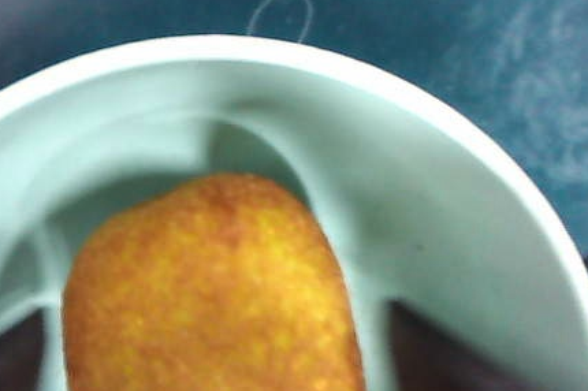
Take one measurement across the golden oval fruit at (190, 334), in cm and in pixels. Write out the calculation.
Physical span ≈ 5.1 cm
Edge pixels: (63, 334), (356, 334)
Apparent span = 356 − 63 = 293 px
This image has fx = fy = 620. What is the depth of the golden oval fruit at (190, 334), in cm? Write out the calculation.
Distance = focal length × physical span / apparent span = 620 × 5.1 / 293 = 10.8 cm
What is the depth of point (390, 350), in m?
0.113
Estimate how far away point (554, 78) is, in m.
0.145
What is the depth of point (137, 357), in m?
0.102
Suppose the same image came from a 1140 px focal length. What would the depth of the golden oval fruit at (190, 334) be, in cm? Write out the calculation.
Distance = focal length × physical span / apparent span = 1140 × 5.1 / 293 = 19.8 cm
